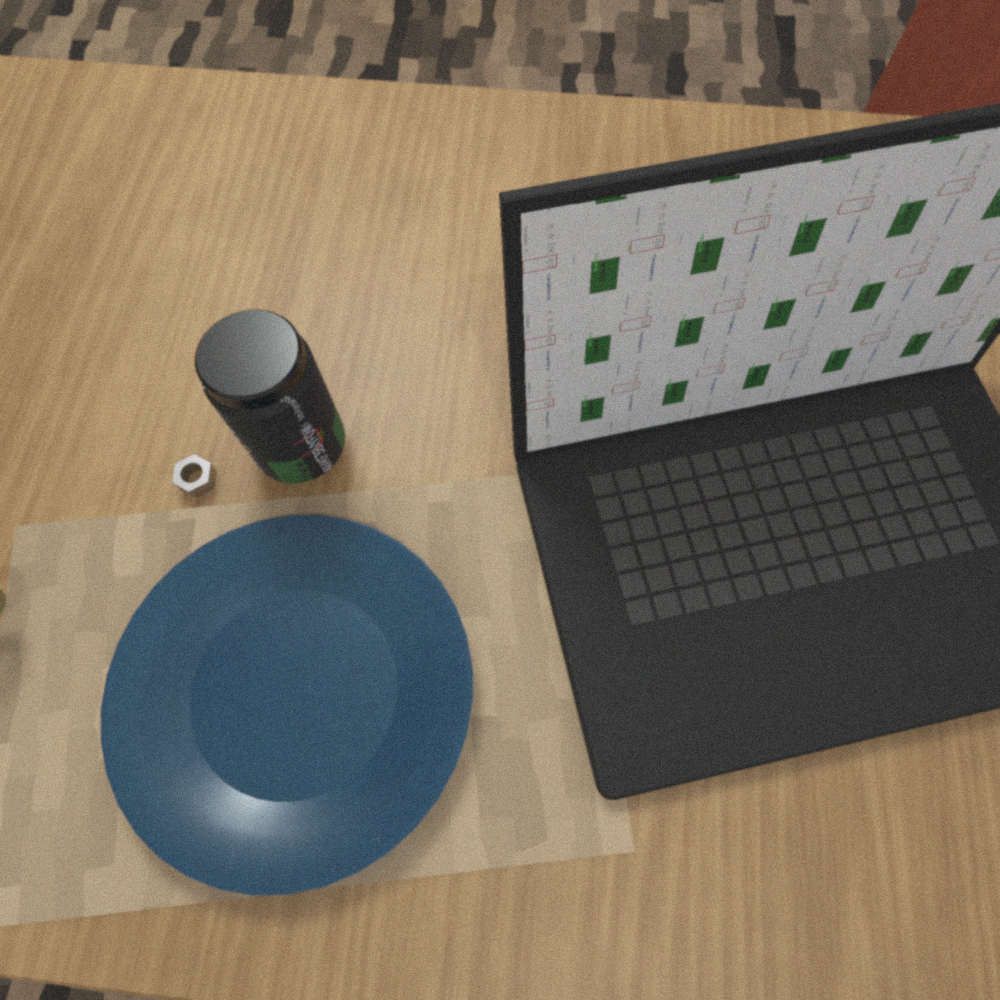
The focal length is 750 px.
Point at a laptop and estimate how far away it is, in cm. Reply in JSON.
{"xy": [764, 442], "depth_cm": 55.2}
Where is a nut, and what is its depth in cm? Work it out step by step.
Location: (188, 469)
Edges: (175, 465), (214, 487)
Span in the image = sqrt((214 - 175)^2 + (487 - 465)^2) = 45 px
True span ≈ 3.3 cm
Depth = focal length * true span / span in the image = 750 * 3.3 / 45 = 55.0 cm
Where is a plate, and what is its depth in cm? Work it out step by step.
Location: (286, 705)
Edges: (161, 579), (412, 830)
Span in the image = sqrt((412 - 161)^2 + (830 - 579)^2) = 355 px
True span ≈ 23.6 cm
Depth = focal length * true span / span in the image = 750 * 23.6 / 355 = 49.9 cm
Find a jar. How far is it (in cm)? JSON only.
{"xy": [271, 394], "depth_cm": 44.8}
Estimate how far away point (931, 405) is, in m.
0.562
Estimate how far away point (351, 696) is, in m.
0.494
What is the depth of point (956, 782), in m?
0.474
